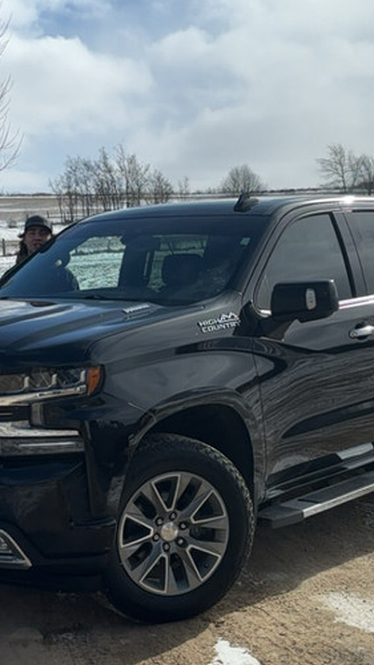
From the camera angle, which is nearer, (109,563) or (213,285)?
(109,563)

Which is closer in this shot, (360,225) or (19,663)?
(19,663)

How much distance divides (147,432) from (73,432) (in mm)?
363

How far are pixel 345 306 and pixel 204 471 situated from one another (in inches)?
60.1

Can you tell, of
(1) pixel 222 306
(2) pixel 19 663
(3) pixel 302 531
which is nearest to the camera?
(2) pixel 19 663

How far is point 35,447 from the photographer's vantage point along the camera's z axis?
151 inches

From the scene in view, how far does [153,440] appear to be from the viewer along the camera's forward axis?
13.5 ft

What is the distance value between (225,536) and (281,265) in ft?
4.81

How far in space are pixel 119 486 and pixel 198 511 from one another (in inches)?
19.1

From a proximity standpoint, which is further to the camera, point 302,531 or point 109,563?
point 302,531

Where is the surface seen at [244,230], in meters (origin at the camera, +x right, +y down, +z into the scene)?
(0.29, -0.52, 5.07)

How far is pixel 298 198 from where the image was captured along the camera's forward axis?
5394mm

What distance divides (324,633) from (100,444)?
1275mm

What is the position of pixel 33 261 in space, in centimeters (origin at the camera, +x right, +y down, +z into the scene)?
(-88, -41, 570)

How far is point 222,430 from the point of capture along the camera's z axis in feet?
14.8

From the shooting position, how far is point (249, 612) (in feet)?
14.3

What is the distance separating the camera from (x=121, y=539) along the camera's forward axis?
3984mm

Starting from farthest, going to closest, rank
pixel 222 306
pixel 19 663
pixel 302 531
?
pixel 302 531 → pixel 222 306 → pixel 19 663

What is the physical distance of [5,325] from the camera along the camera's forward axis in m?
4.24

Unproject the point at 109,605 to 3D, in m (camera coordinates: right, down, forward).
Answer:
(-0.36, 1.27, 4.46)

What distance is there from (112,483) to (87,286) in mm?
1538

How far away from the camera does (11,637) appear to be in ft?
13.5

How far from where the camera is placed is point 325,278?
525 centimetres
